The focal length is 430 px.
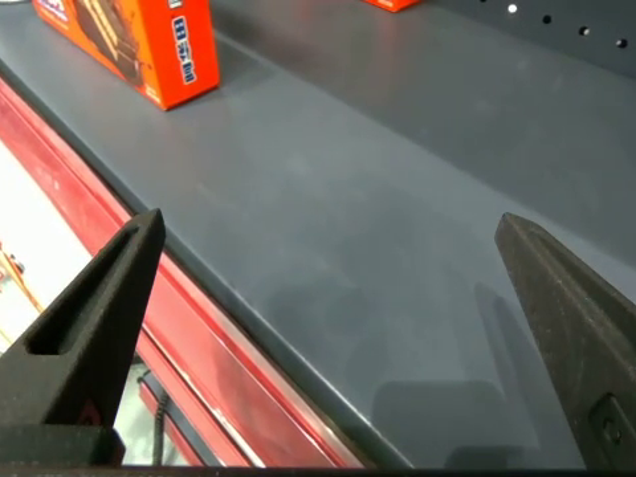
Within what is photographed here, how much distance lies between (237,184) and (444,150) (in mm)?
117

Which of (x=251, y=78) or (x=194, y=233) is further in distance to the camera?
(x=251, y=78)

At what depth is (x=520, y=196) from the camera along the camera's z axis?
0.735 feet

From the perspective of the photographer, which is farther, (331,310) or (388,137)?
(388,137)

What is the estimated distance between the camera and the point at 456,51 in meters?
0.324

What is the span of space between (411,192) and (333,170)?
0.043 metres

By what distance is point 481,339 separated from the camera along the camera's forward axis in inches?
6.65

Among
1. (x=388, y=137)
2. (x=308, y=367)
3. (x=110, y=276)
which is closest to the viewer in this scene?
(x=110, y=276)

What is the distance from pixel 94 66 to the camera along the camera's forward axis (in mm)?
296

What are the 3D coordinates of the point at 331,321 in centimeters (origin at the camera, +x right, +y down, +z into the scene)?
(0.5, 3.3, 17.3)

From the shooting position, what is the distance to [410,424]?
0.486 feet

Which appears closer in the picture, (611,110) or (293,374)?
(293,374)

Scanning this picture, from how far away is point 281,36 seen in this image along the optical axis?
1.095ft

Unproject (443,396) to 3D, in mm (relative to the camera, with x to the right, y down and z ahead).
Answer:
(44, 56, 155)

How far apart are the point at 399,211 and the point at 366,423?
105 mm

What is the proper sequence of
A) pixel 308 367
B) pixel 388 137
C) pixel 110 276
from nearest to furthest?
pixel 110 276 → pixel 308 367 → pixel 388 137

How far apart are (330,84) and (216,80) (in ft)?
0.246

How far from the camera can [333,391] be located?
15.1cm

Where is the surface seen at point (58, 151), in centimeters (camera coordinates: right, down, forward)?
(-14.0, -4.7, 22.8)

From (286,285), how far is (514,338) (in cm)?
9.2

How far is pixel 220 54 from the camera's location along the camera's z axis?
1.020ft

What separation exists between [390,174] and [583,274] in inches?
5.52

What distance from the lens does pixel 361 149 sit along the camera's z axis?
0.244 meters
